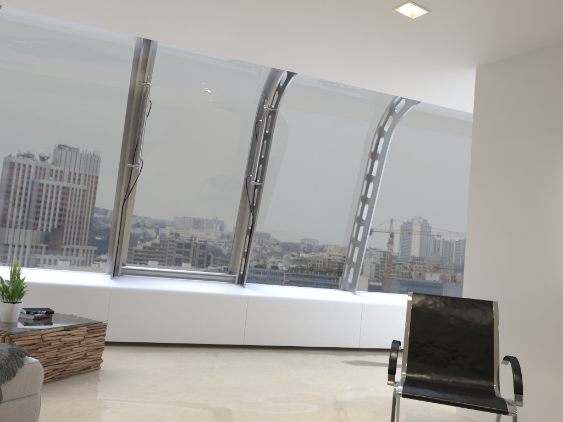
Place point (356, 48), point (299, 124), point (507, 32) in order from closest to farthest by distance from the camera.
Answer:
1. point (507, 32)
2. point (356, 48)
3. point (299, 124)

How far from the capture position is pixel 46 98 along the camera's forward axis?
511 centimetres

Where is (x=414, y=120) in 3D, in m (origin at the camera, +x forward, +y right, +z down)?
(6.35, 1.74, -1.18)

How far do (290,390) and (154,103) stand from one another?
11.1ft

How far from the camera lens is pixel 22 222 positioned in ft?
17.5

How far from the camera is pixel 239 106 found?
5.73 m

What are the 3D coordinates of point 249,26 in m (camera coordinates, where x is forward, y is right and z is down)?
(3.82, -0.25, -1.45)

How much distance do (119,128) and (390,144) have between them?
341 cm

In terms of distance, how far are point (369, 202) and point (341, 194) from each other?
379mm

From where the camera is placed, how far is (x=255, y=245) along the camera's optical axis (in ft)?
20.4

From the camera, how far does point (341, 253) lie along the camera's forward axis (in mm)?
6625

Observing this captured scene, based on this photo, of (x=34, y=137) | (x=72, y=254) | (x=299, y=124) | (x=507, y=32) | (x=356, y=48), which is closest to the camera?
(x=507, y=32)

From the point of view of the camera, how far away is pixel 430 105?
242 inches

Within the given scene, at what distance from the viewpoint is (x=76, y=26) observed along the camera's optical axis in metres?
4.77

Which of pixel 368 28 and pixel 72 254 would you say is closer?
pixel 368 28

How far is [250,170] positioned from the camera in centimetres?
593

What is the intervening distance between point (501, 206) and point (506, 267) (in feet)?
1.56

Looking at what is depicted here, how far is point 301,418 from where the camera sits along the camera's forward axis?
3.47 meters

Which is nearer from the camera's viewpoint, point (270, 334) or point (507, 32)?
point (507, 32)

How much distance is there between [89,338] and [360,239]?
3.78 metres

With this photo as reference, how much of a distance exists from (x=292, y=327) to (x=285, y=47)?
332 centimetres

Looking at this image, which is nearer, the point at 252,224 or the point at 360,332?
the point at 252,224

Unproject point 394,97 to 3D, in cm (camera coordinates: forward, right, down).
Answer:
(597, 138, -139)
